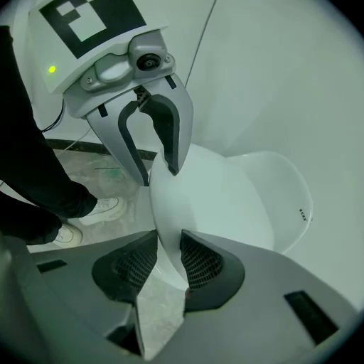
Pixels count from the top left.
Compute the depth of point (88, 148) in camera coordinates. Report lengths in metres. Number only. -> 0.507
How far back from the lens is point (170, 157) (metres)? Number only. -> 0.124
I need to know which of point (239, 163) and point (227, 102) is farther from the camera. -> point (227, 102)
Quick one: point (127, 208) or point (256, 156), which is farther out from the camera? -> point (127, 208)
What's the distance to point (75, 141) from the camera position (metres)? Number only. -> 0.436
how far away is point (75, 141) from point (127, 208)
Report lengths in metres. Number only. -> 0.526
